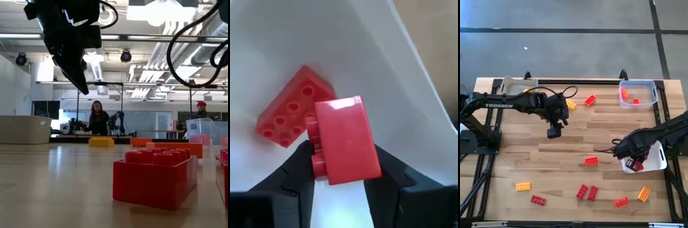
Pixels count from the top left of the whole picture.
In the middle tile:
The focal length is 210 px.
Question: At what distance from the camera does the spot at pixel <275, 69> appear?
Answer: 152 millimeters

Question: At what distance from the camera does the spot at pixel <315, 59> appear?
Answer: 157 millimeters

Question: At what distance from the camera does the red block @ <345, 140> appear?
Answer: 77 millimeters

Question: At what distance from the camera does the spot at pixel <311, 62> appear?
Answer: 157 millimeters

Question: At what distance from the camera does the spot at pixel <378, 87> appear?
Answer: 185 millimeters

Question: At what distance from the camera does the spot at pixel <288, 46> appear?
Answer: 145 millimeters

